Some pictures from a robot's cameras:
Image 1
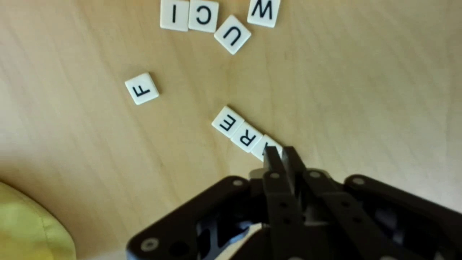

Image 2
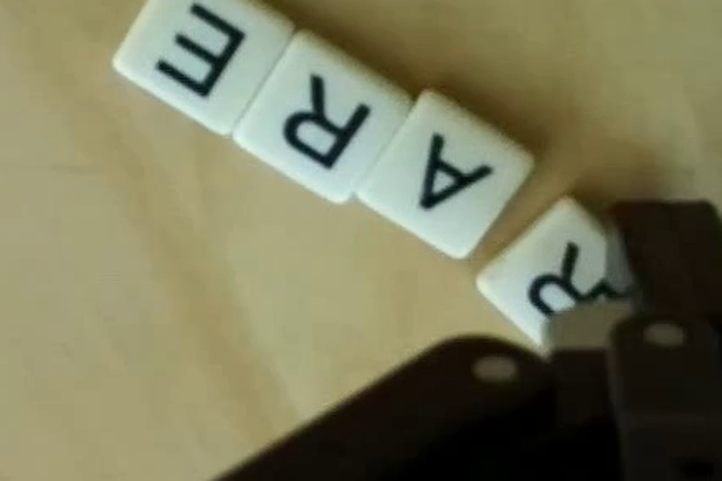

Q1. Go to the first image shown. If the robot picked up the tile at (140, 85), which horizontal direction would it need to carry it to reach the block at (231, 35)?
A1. Right.

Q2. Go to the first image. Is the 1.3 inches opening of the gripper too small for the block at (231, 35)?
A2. No.

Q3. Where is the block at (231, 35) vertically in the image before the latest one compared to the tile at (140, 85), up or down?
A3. Up.

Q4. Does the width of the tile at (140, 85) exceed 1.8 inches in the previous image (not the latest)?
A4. No.

